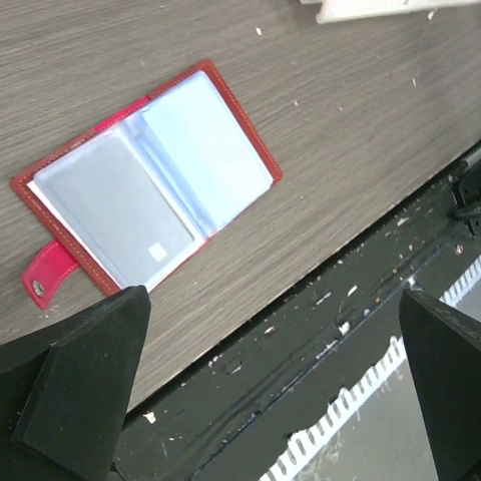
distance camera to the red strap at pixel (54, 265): 25.6 cm.
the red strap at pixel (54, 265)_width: 2.0 cm.
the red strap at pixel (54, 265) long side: 3.3 cm.
